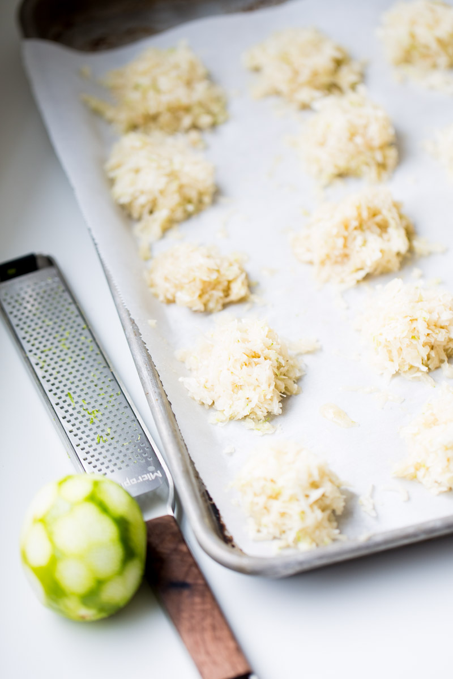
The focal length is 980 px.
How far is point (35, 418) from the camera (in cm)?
42.2
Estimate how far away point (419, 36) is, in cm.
53.4
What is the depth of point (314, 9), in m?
0.581
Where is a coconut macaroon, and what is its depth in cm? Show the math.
Position in the image: (162, 93)
Edges: (84, 97), (223, 93)
Size in the image = √((223 - 84)² + (97 - 93)²) = 139 px
Physical size ≈ 7.7 cm
Depth = focal length × physical size / size in the image = 980 × 7.7 / 139 = 54.3 cm
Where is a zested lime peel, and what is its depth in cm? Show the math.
Position in the image: (84, 546)
Edges: (80, 475), (88, 619)
Size in the image = √((88 - 80)² + (619 - 475)²) = 144 px
Physical size ≈ 5.1 cm
Depth = focal length × physical size / size in the image = 980 × 5.1 / 144 = 34.7 cm
